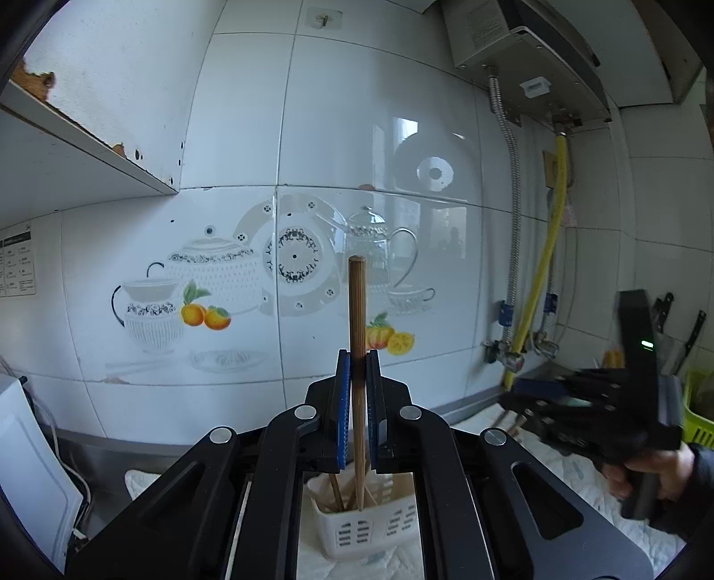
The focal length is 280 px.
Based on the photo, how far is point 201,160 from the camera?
26.5 centimetres

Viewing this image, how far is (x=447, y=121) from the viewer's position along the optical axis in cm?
37.5

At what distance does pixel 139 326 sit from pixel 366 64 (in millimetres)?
483

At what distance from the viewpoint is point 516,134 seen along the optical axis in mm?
436

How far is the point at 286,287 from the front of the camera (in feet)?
1.09

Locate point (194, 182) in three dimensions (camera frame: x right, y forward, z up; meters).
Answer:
(-0.197, 0.268, 0.127)

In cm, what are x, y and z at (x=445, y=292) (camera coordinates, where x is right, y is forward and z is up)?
(13.6, 42.1, -0.6)

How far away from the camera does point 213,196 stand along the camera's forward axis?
28.0 centimetres

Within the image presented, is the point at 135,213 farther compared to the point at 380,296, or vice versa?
the point at 380,296

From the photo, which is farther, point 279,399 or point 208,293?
point 279,399

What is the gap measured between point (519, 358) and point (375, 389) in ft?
1.44

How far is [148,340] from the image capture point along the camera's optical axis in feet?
0.90

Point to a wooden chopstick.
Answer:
(357,312)

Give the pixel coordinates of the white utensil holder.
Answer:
(362,531)

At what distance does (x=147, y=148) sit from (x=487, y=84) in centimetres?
53.4

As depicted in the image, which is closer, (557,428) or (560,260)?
(557,428)

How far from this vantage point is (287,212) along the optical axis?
317mm

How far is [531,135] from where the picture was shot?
1.488 feet

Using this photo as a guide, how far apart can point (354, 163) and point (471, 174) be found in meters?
0.21
